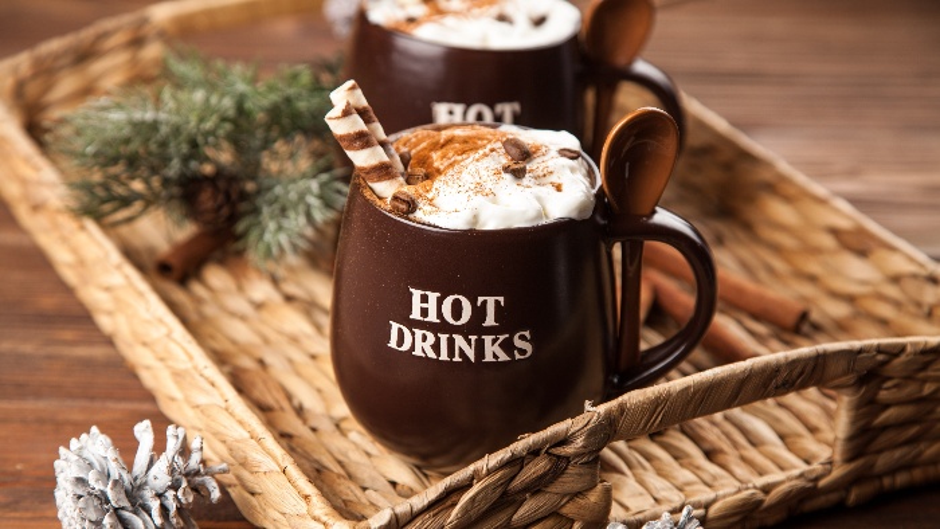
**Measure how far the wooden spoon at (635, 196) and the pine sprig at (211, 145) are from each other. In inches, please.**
Roughly 9.2 inches in a straight line.

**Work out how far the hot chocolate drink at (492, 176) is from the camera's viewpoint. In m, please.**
0.595 metres.

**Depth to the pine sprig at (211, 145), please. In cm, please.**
It's about 77.3 centimetres away.

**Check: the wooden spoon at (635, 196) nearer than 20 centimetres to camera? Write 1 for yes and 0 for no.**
0

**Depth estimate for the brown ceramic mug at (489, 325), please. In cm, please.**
58.5 centimetres from the camera.

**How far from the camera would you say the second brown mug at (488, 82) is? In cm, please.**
That's 69.1 centimetres.

